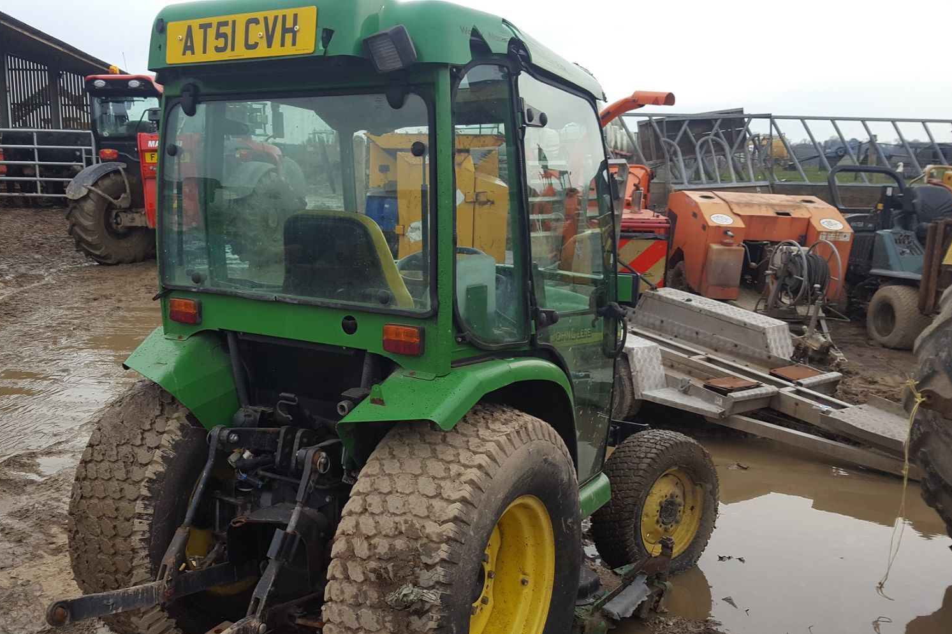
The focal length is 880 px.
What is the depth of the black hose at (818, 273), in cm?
746.1
